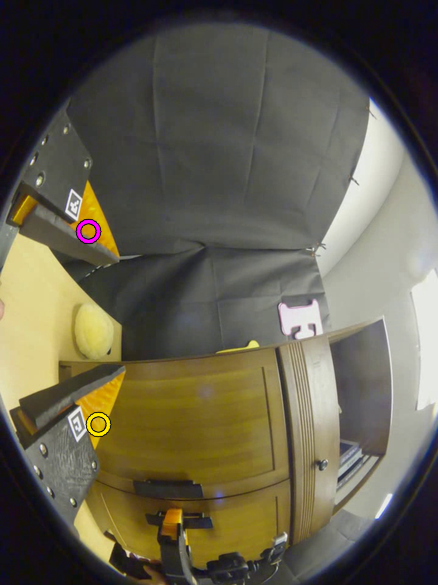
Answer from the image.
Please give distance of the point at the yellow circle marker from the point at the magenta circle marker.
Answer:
109 mm.
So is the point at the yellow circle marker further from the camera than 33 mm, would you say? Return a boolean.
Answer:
True
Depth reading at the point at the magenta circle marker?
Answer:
82 mm.
